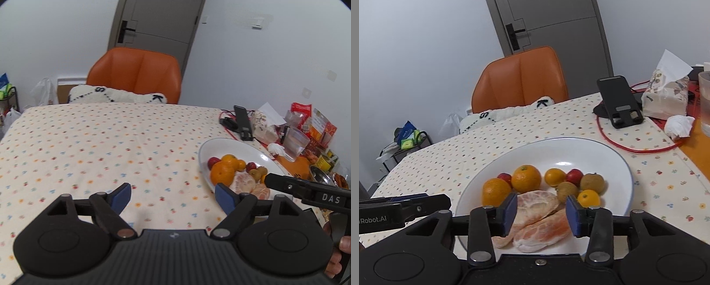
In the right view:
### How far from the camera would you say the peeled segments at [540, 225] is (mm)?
187 mm.

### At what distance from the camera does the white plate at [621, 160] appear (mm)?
215 mm.

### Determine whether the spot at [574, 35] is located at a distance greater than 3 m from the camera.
No.

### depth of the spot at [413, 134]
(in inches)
70.1 in.

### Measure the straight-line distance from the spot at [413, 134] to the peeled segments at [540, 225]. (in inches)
79.5 in.

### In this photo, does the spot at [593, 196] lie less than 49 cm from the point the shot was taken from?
Yes.

